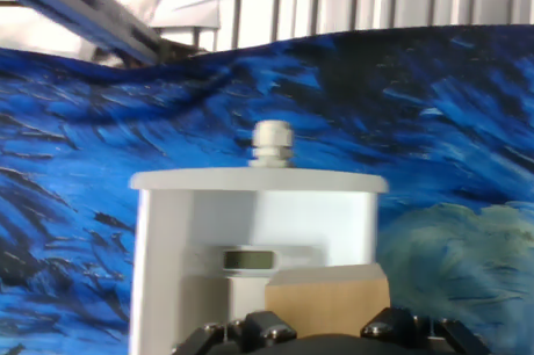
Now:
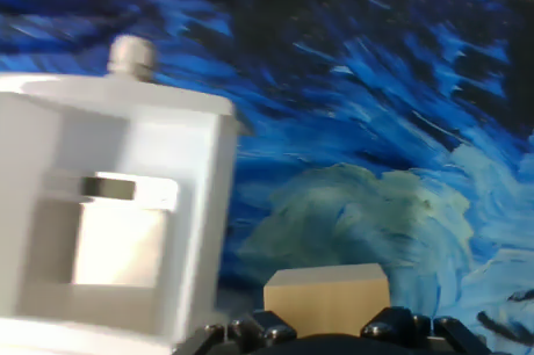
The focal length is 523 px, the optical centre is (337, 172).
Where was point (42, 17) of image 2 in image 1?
[132, 86]
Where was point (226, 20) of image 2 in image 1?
[315, 73]
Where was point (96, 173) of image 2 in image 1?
[239, 247]
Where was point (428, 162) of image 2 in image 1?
[526, 195]
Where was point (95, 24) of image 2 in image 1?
[188, 89]
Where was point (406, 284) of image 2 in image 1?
[517, 314]
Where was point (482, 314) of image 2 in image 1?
out of view
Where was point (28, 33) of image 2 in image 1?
[121, 102]
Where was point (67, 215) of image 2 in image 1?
[209, 289]
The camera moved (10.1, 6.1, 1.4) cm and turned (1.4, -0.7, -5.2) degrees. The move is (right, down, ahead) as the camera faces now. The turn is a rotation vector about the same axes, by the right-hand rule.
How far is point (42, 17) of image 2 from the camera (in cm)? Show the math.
Match in image 1: (132, 86)
Lens distortion: small
Corrected for the turn = (132, 86) rotated by (-1.4, 0.7, 5.2) degrees = (148, 82)
Disparity in x = 148 - 42 = 106 px
Pixels from centre = 148 - 337 = -189 px
Depth = (focal length · move right - pixels from centre · move ahead) / disparity = (523 · 10.1 - (-189) · 1.4) / 106 = (5282.3 - (-264.6)) / 106 = 5546.9 / 106 = 52.3 cm
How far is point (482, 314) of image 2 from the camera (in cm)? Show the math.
Match in image 1: out of view, so can't triangulate
Depth by eye ≈ 49.6 cm
